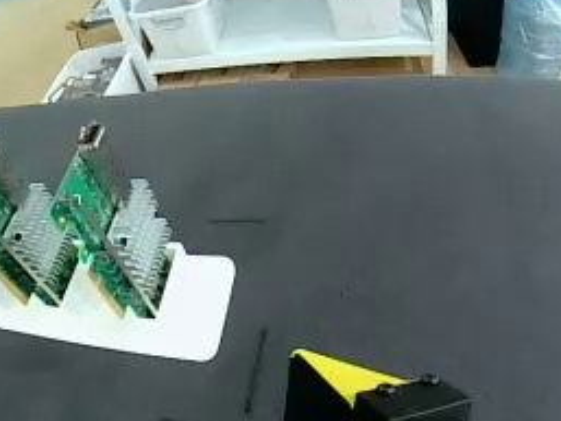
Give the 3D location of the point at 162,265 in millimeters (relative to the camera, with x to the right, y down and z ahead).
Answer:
(-76, 36, 291)

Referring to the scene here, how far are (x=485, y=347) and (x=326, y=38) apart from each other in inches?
55.65

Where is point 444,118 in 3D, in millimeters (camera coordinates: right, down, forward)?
(152, -78, 394)

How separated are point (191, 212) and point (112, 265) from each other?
0.440ft

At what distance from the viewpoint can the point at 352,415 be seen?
0.278ft

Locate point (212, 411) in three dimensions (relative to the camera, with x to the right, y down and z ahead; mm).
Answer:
(-35, 123, 263)

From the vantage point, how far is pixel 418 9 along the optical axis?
5.017ft

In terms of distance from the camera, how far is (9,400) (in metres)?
0.274

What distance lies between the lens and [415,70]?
160.4 centimetres

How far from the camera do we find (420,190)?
1.148 ft

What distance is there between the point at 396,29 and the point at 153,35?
0.862m

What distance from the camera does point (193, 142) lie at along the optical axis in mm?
424

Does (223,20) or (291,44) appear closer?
(291,44)

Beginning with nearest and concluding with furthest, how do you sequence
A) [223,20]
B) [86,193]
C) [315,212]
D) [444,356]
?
1. [86,193]
2. [444,356]
3. [315,212]
4. [223,20]

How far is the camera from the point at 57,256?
11.40 inches

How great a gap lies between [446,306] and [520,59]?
1.426 m

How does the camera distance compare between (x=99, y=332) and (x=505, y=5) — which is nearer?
(x=99, y=332)

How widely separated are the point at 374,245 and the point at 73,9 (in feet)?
9.280

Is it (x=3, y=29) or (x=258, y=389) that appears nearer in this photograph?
(x=258, y=389)

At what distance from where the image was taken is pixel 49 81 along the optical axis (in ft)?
6.339

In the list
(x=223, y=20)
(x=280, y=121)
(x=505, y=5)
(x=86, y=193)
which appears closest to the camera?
(x=86, y=193)

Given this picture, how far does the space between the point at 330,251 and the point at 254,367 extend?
0.097 meters

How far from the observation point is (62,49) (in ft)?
7.013
